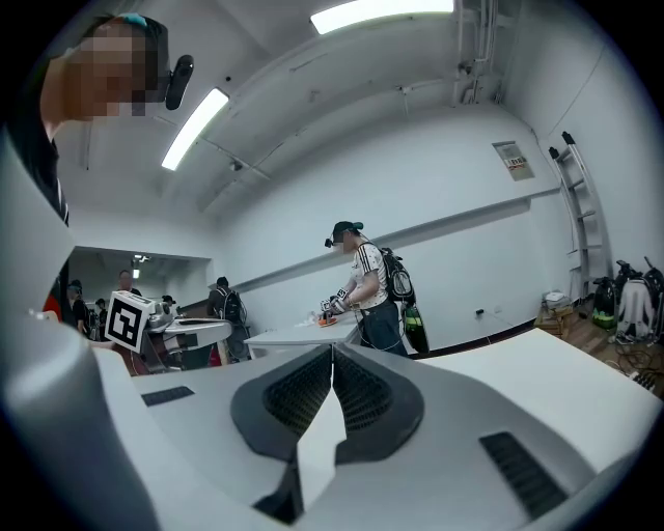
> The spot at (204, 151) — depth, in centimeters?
Approximately 159.8 cm.
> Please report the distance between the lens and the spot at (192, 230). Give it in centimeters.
Its depth is about 235.6 cm.
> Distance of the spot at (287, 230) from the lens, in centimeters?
I'd estimate 221.5 cm.
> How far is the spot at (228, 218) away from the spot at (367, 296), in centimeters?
Just about 320.0 cm.
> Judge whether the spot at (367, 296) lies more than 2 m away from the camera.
no
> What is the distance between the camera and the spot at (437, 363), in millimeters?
Close to 360 mm.
